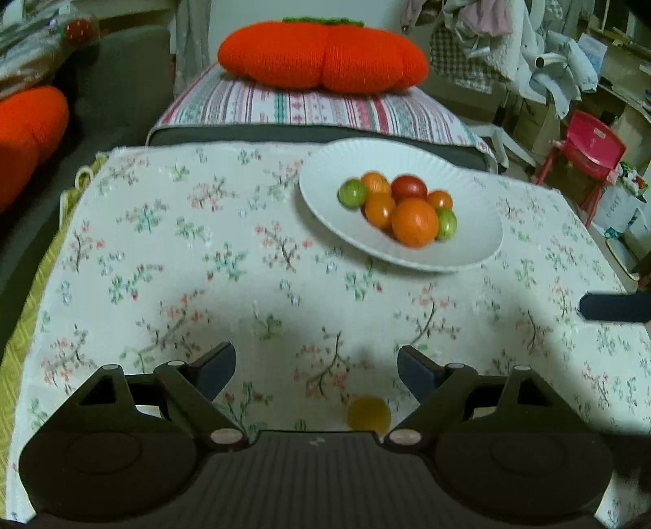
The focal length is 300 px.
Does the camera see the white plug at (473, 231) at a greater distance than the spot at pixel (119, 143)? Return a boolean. I can't tell, because I don't see any white plug.
Which would the camera see as farther away: the spot at pixel (515, 421) or the orange pumpkin cushion at (322, 57)? Reply in plain English. I'd go with the orange pumpkin cushion at (322, 57).
Where in the image can you see a white plate? (326, 171)
Which of the floral tablecloth at (183, 252) and the spot at pixel (333, 96) is at the front, depth-wise? Reply in plain English. The floral tablecloth at (183, 252), by the look of it.
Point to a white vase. This photo doesn't show any white vase.
